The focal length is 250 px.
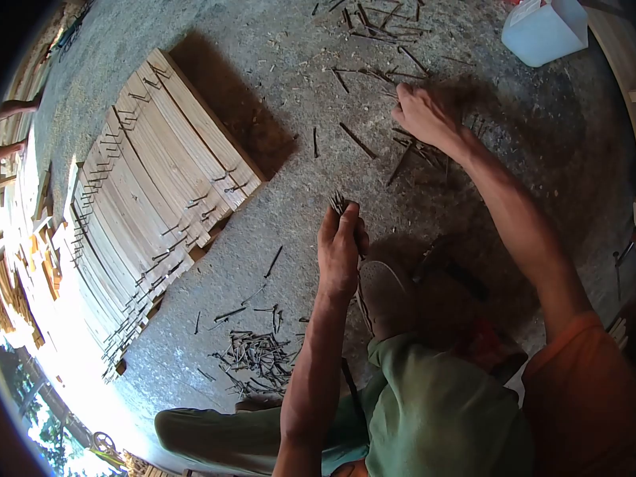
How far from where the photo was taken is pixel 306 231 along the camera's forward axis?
1.472 ft

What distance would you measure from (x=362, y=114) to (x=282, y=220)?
0.781 feet

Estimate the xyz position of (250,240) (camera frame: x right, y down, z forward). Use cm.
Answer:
(-13.3, 0.4, 46.8)

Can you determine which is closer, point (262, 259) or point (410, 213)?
point (410, 213)

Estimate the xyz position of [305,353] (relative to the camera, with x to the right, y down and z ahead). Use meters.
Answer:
(-0.020, 0.153, 0.301)

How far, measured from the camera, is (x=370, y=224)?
0.43m

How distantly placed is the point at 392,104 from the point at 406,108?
73 millimetres

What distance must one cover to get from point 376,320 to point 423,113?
346 mm

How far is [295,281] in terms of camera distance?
18.96 inches

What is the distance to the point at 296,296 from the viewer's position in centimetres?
49.2

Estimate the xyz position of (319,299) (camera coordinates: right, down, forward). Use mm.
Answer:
(1, 77, 307)

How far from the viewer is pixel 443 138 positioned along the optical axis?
0.931 feet

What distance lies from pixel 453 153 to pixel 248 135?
346 millimetres

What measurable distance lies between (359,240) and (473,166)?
18.9cm

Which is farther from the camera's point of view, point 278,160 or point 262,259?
point 262,259

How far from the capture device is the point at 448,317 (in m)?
0.44

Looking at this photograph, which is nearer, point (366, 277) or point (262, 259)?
point (366, 277)

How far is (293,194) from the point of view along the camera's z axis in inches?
16.99

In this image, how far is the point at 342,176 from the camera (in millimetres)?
414

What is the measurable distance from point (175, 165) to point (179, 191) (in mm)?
50

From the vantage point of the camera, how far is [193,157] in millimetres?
384
